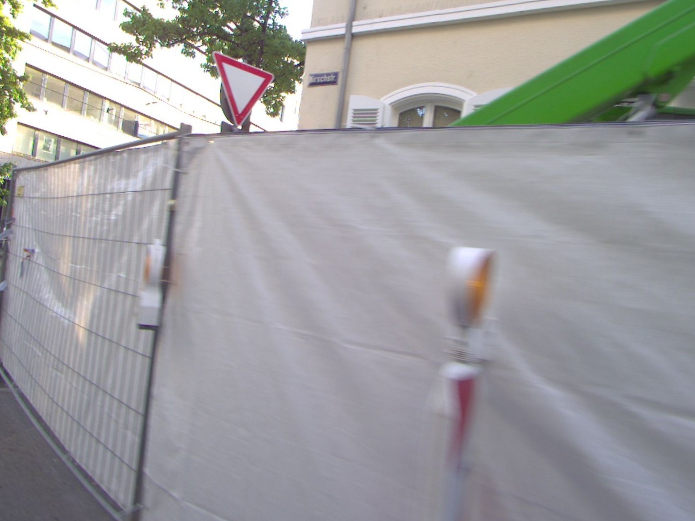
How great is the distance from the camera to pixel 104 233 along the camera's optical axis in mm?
2714

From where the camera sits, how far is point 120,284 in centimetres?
255

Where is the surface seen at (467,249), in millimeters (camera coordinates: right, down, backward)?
(316, -29, -1290)

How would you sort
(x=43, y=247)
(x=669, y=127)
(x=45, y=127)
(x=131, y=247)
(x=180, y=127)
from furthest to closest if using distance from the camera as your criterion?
(x=45, y=127) > (x=43, y=247) > (x=131, y=247) > (x=180, y=127) > (x=669, y=127)

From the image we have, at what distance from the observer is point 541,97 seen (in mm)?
1369

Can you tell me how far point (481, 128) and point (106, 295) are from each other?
88.4 inches

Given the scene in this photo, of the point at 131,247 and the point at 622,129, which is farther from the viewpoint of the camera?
the point at 131,247

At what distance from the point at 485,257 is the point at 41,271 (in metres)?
3.79

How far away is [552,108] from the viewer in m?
1.42

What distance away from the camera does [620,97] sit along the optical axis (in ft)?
4.20

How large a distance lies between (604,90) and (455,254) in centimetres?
57

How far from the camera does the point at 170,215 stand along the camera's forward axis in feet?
7.38

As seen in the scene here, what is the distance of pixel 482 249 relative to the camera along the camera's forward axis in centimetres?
130

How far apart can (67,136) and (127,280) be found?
29727mm

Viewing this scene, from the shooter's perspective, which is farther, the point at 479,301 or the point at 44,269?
the point at 44,269

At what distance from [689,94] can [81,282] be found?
313 cm

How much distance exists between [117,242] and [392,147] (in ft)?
5.70

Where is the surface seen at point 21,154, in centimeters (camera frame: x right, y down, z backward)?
(-1797, -565, -2561)

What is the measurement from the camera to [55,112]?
26356 millimetres

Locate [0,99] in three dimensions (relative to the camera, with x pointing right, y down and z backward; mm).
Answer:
(-14238, -6366, -19027)

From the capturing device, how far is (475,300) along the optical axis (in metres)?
1.29

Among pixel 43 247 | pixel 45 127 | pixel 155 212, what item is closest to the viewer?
pixel 155 212
